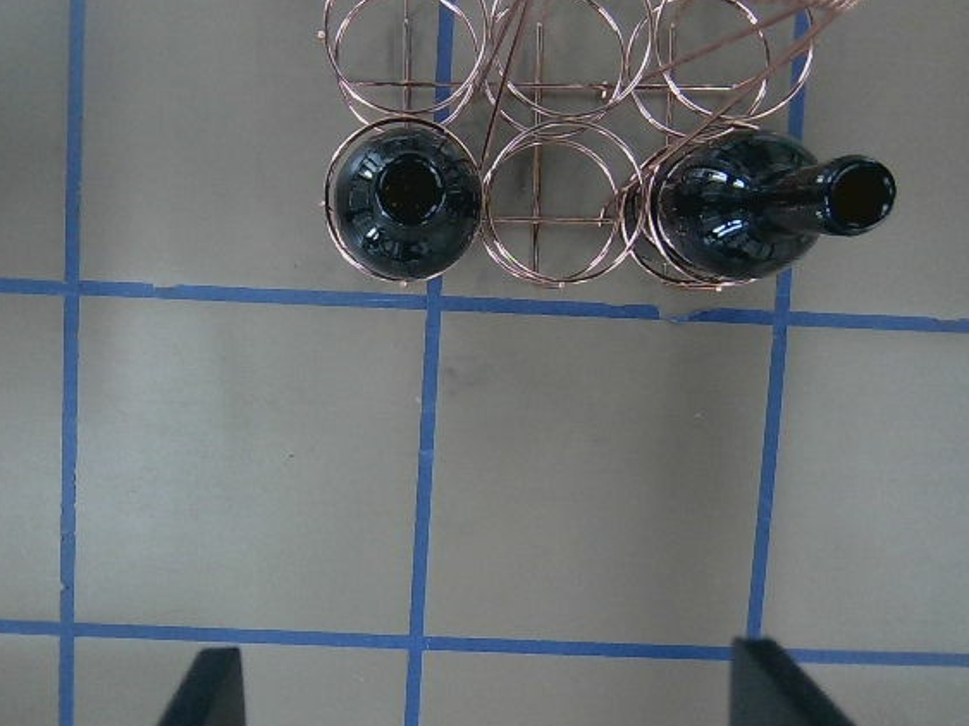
Query: Relative to the gripper's current aim, how far over and up or down is the bottle at pixel x=746, y=202? Report lengths in inches.
Result: right: 5.2 inches / up: 4.5 inches
Query: What forward advance puts the fingertips level with the bottle at pixel x=746, y=202? Report lengths in inches.
Result: approx. 8.0 inches
